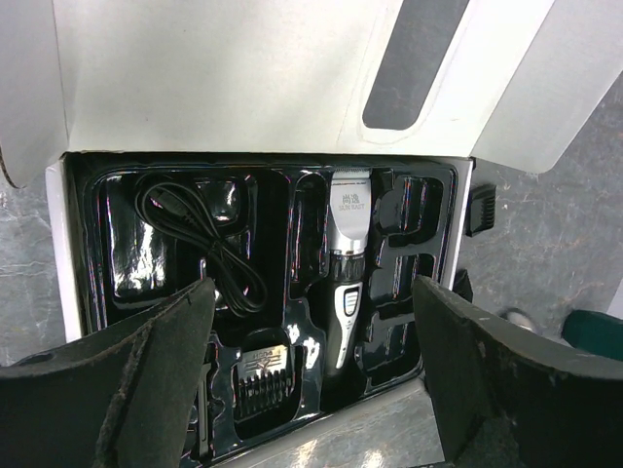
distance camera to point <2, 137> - 0.094 meters.
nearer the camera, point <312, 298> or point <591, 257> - Point <312, 298>.
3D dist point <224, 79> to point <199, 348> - 0.111 meters.
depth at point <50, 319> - 0.220 meters.
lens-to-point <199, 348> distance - 0.127 meters.
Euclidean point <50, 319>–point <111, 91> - 0.149 meters.
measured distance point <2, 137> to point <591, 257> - 0.762 meters.
